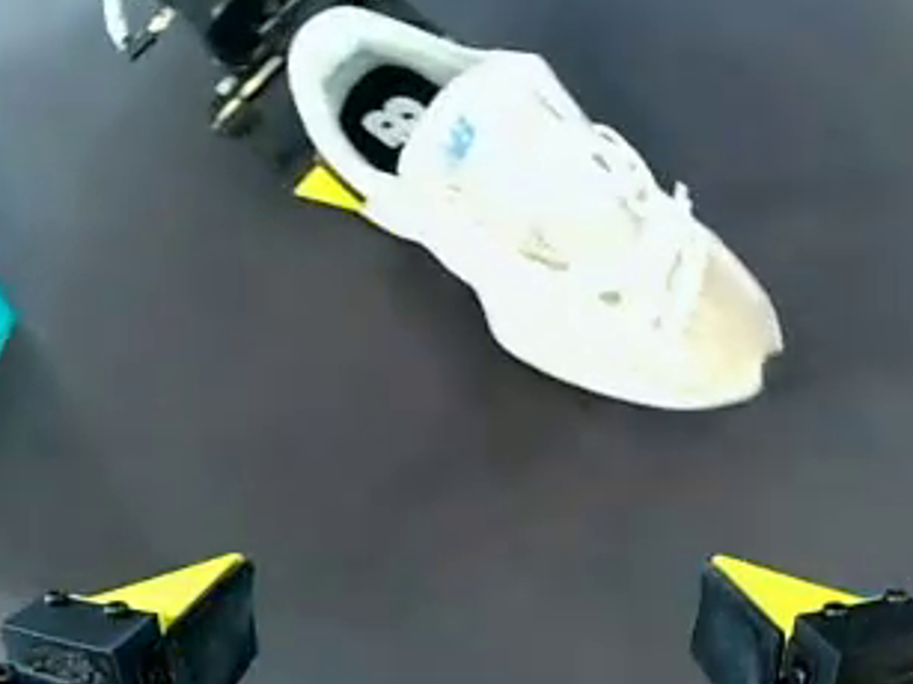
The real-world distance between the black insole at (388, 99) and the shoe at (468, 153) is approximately 0.098 m.
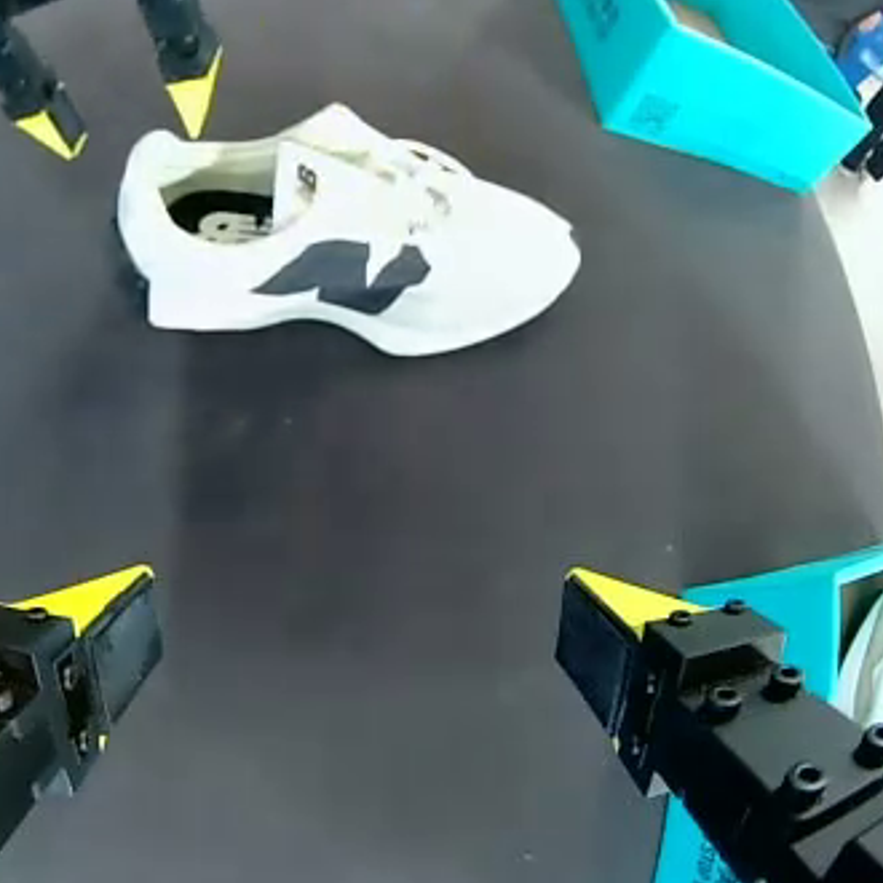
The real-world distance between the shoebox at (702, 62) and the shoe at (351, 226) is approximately 0.363 m.
